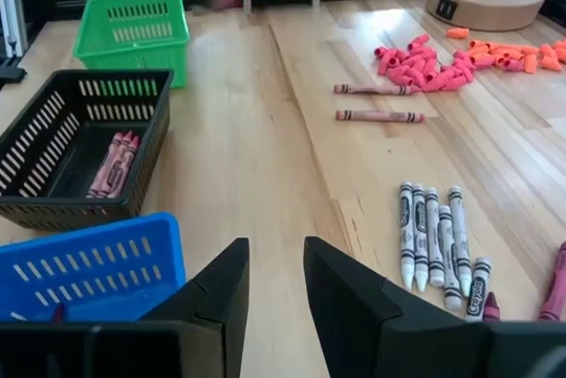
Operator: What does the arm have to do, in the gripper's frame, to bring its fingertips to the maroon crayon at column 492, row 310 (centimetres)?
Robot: Right 13.4 cm, down 8.1 cm and forward 6.7 cm.
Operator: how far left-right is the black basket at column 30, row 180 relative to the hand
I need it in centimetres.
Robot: Left 18.1 cm.
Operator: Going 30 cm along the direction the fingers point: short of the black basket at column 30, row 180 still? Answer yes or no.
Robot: No.
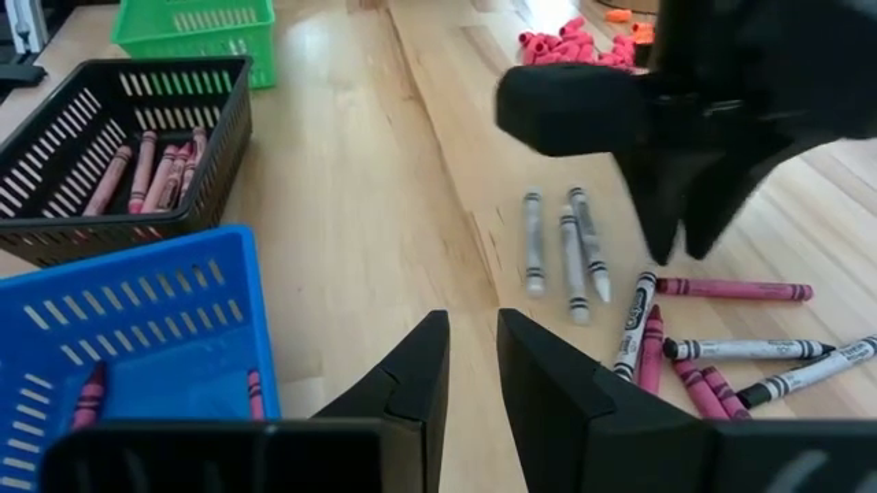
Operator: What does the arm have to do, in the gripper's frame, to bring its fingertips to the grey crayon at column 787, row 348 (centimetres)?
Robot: Right 15.5 cm, down 6.1 cm and forward 8.3 cm.
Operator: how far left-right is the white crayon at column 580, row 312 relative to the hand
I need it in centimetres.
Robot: Right 6.4 cm.
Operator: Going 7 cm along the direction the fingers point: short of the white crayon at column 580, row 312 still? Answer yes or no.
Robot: Yes.
